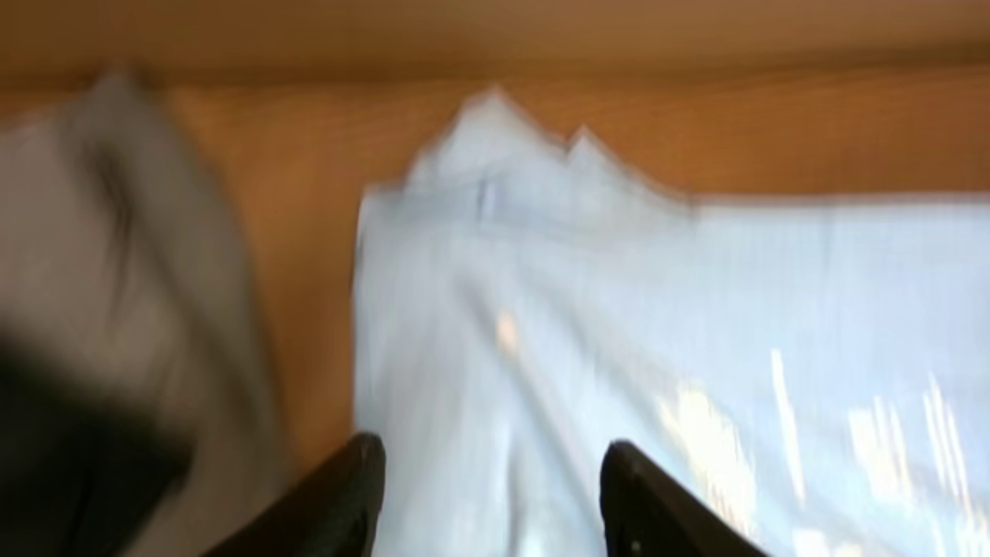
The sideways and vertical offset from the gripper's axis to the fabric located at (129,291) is 15.9 cm left and 2.7 cm down.
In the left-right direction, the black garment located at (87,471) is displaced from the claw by 15.3 cm left.
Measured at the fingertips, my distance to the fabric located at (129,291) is 20.1 cm.
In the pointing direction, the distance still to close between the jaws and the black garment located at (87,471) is 6.5 cm.
